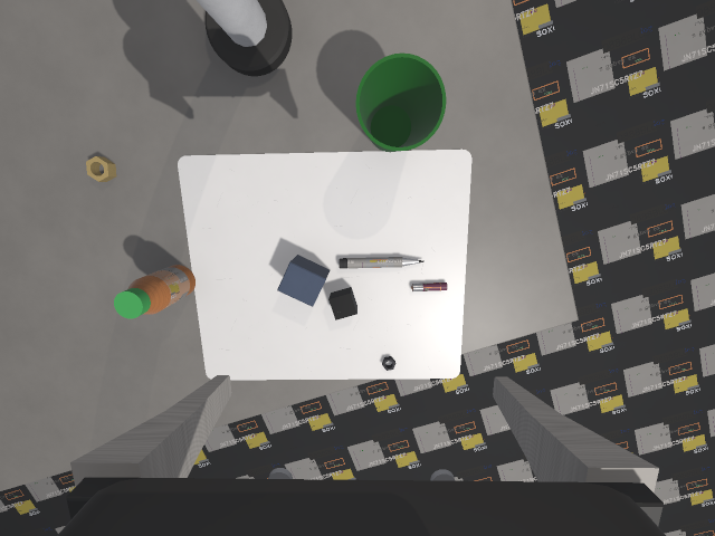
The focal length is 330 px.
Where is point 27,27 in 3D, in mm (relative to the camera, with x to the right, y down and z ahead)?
(-373, -272, 374)

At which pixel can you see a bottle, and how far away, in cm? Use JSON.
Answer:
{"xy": [155, 292], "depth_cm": 36.2}

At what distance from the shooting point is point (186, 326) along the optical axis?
0.45m

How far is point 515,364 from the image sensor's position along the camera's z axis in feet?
4.09

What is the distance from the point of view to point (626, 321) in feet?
3.94

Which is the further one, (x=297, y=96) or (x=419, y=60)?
(x=297, y=96)

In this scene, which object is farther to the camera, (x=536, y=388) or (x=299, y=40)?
(x=536, y=388)

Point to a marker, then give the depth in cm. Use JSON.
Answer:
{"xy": [377, 262], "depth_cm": 41.3}

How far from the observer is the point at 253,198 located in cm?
41.1

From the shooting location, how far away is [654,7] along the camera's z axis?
98.0 centimetres

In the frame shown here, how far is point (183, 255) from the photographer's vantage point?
16.93 inches

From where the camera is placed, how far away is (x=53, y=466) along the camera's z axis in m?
0.51

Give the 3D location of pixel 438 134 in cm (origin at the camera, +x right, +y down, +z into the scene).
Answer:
(9.6, -15.8, 39.1)

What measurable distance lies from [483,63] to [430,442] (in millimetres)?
1349

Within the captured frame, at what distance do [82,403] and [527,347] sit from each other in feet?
4.21

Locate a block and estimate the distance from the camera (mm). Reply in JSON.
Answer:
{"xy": [303, 280], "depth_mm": 384}

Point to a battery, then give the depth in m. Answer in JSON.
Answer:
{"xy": [429, 287], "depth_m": 0.422}

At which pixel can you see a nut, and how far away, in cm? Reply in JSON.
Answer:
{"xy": [389, 360], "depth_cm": 44.8}

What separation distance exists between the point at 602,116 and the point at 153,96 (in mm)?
1245

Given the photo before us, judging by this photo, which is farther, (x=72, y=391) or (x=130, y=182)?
(x=72, y=391)

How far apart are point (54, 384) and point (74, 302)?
0.449 ft

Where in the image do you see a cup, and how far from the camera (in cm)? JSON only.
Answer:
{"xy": [400, 102], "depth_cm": 36.6}

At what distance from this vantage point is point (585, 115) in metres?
1.05
